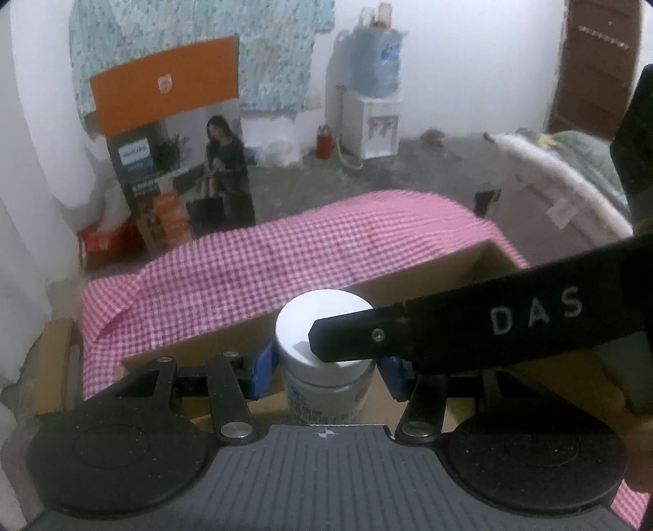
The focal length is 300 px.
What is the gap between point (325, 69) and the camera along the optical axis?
1366 millimetres

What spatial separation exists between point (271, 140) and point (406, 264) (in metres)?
1.41

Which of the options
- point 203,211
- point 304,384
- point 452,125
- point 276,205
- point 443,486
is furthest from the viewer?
point 452,125

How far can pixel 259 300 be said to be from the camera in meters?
0.34

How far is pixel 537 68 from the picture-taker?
65.35 inches

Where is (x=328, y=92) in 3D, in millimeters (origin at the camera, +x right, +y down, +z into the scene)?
(0, -972, 1462)

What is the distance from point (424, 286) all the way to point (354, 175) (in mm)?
1293

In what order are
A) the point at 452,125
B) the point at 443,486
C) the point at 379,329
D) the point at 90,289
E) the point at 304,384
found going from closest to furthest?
the point at 443,486, the point at 379,329, the point at 304,384, the point at 90,289, the point at 452,125

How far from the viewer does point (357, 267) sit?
37.4 centimetres

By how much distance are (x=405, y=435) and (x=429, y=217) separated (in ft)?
1.35

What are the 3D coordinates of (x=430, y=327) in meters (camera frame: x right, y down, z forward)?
(0.028, 0.015, 0.080)

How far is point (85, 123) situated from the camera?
100.6 cm

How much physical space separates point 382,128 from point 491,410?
5.406ft

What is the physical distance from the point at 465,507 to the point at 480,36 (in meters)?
2.31

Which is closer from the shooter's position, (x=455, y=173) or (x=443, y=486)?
(x=443, y=486)

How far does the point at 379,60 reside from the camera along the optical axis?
4.038 feet

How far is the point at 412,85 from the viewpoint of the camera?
5.075 feet

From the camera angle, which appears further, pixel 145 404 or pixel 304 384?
pixel 304 384

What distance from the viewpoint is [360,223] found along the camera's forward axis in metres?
0.41

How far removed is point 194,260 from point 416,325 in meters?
0.32

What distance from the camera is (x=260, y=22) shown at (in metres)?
1.08

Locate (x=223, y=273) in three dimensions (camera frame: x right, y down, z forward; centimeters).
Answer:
(-12.2, 0.2, 34.5)

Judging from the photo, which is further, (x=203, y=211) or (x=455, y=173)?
(x=455, y=173)
